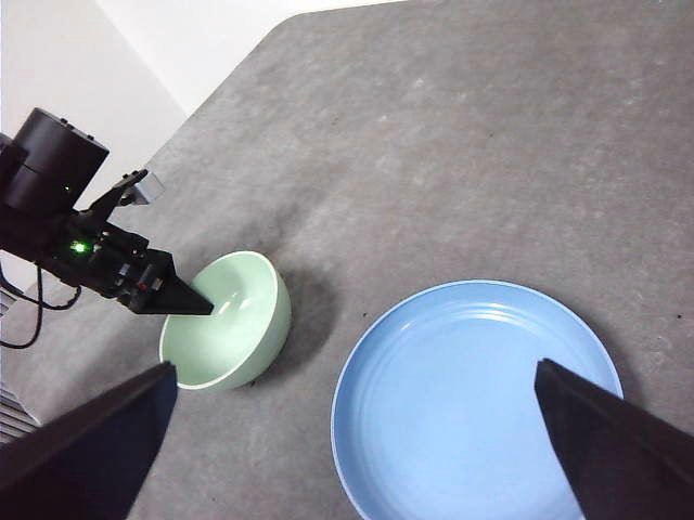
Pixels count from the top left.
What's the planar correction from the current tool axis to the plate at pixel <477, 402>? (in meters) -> The gripper should go 0.087 meters to the right and 0.153 meters down.
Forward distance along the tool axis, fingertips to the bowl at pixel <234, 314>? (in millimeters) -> I'd say 340 millimeters.
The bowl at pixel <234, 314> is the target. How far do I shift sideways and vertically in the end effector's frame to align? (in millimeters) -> The in-plane displacement from the gripper axis to the bowl at pixel <234, 314> amounts to 123 millimeters to the left and 162 millimeters down.
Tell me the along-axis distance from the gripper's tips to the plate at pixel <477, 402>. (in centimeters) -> 18.7 centimeters from the fingertips.
